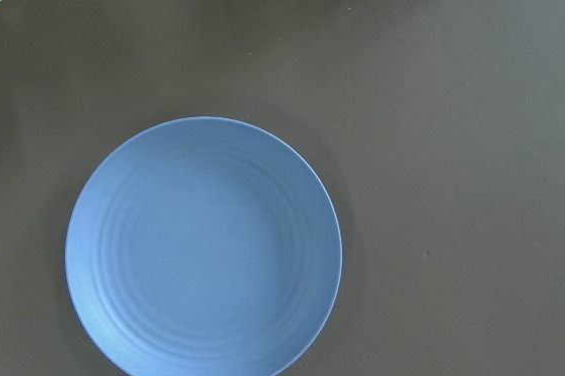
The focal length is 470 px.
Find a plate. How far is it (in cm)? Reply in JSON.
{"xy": [205, 243], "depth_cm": 40.8}
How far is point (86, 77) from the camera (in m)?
0.423
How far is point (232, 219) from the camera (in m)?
0.410
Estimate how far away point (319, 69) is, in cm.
42.6
